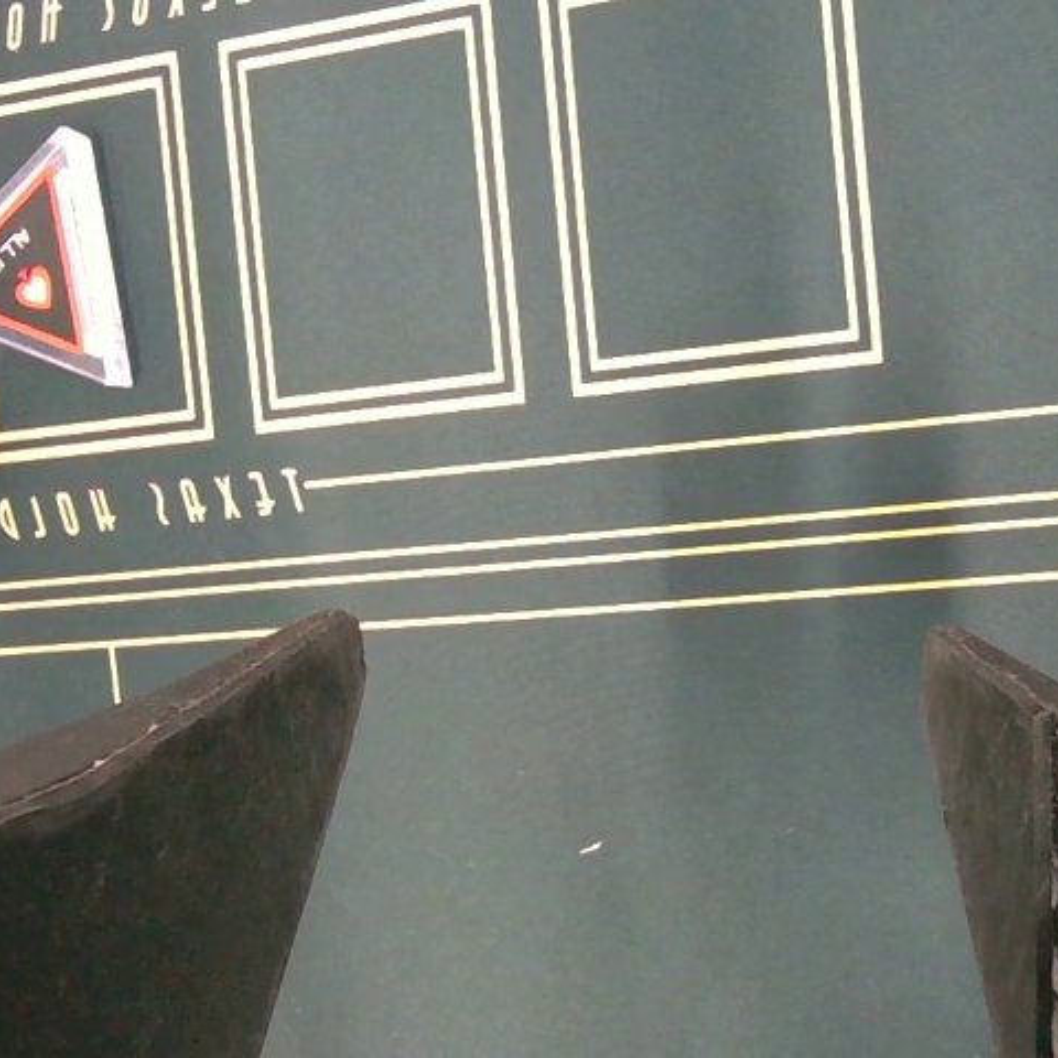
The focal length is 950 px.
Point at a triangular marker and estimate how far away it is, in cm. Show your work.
Pixel: (18, 285)
Edge pixels: (14, 347), (92, 150)
Span in pixels = √((92 - 14)² + (347 - 150)²) = 212 px
Physical span ≈ 5.9 cm
Distance from the camera = focal length × physical span / span in pixels = 950 × 5.9 / 212 = 26.4 cm
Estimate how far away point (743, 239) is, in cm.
23.5
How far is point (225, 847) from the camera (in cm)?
10.5
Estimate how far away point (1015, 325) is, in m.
0.23
